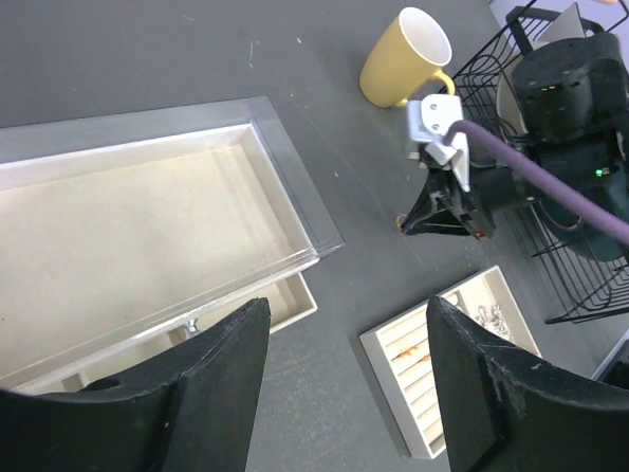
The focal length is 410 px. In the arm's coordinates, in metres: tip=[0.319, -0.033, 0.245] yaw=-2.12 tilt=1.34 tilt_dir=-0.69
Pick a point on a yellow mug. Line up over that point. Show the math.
Yellow mug: at (409, 55)
Spot straight below the gripper: (206, 382)
Offset right in the image ≈ 0.157 m
Offset up in the image ≈ 0.357 m
Image right, in the arm's axes = (cos(yaw), sin(yaw)) = (cos(-2.12), sin(-2.12)) = (-0.522, -0.853)
Image up, in the arm's axes = (-sin(yaw), cos(yaw)) = (0.853, -0.522)
Move = offset right × image right + offset up × image up = 0.157 × (-0.522, -0.853) + 0.357 × (0.853, -0.522) = (0.223, -0.320) m
Goal = tip + move = (0.319, -0.033) + (0.223, -0.320) = (0.542, -0.353) m
Distance to move = √(0.223² + (-0.320)²) = 0.390 m
Lined up already (within 0.02 m)? 0.390 ≥ 0.02, so no
